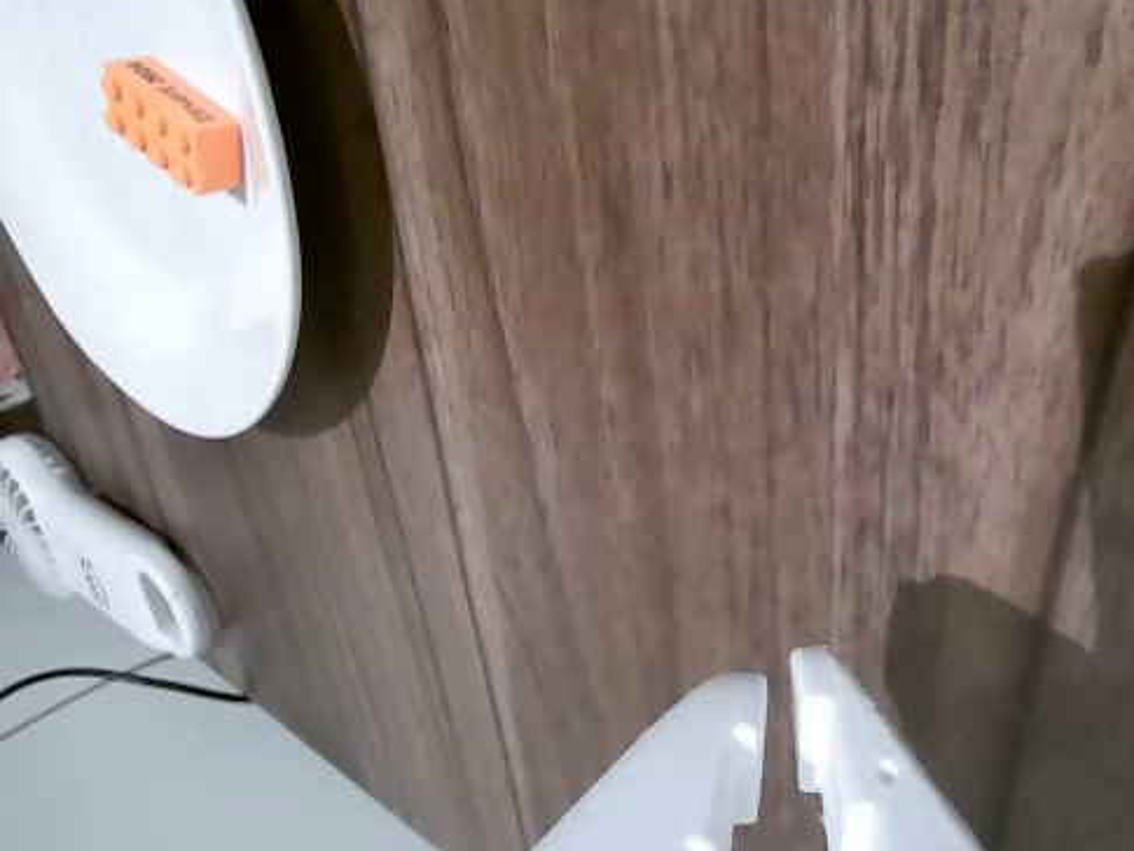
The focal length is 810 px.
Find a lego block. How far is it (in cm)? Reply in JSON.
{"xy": [169, 120], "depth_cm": 18.8}
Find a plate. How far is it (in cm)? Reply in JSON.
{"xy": [174, 284], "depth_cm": 25.1}
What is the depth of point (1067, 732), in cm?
12.7
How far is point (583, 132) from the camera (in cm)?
14.2
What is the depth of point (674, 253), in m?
0.140
